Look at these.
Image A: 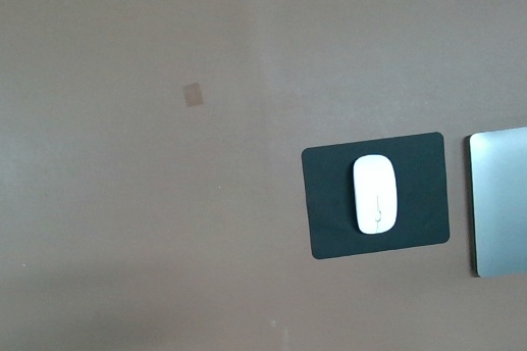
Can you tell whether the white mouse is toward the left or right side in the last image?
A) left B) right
B) right
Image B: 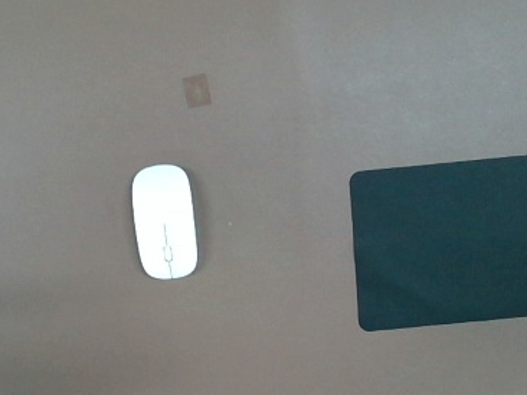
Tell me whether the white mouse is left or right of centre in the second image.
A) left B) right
A) left
